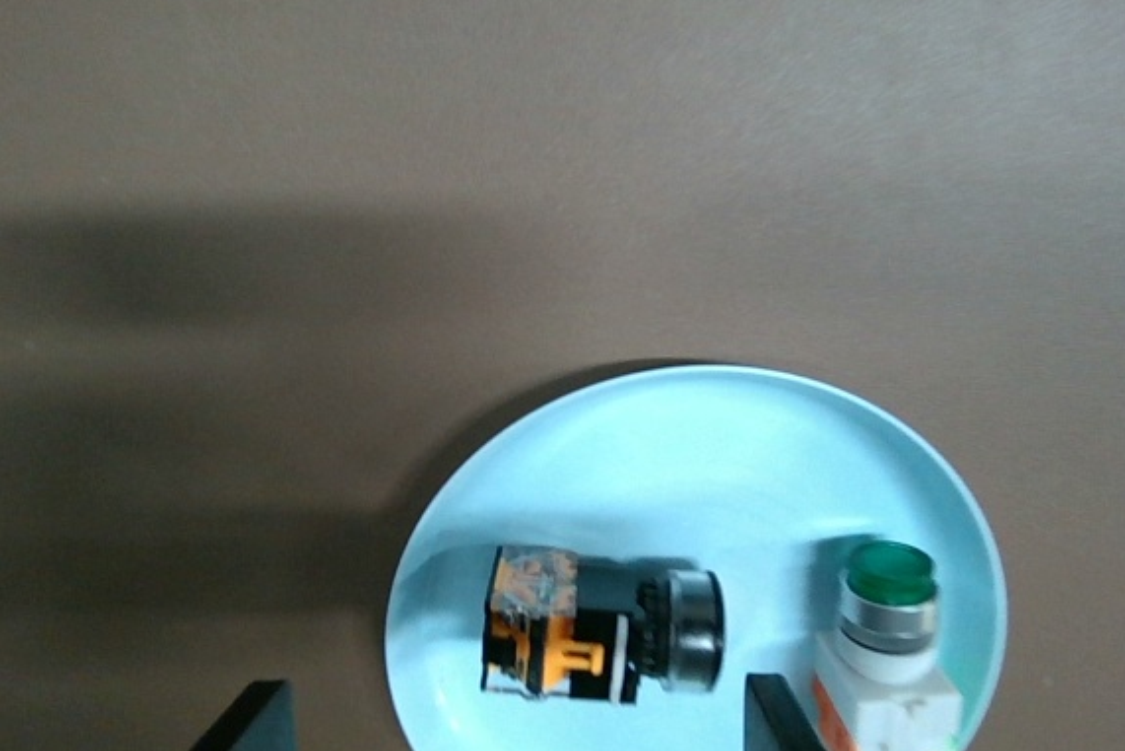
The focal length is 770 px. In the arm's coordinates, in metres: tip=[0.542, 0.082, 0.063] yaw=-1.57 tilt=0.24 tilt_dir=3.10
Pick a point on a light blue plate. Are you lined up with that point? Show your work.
Light blue plate: at (751, 474)
Where the gripper would land: (539, 531)
Offset right in the picture ≈ 0.063 m
Offset up in the picture ≈ 0.018 m
Picture right, in the arm's axes = (cos(yaw), sin(yaw)) = (cos(-1.57), sin(-1.57)) = (0.001, -1.000)
Picture up, in the arm's axes = (-sin(yaw), cos(yaw)) = (1.000, 0.001)
Move = offset right * picture right + offset up * picture up = 0.063 * (0.001, -1.000) + 0.018 * (1.000, 0.001) = (0.018, -0.063) m
Goal = tip + move = (0.542, 0.082) + (0.018, -0.063) = (0.560, 0.019) m
Distance to move = sqrt(0.018^2 + (-0.063)^2) = 0.066 m
Lined up (within 0.02 m)? 0.066 >= 0.02, so no
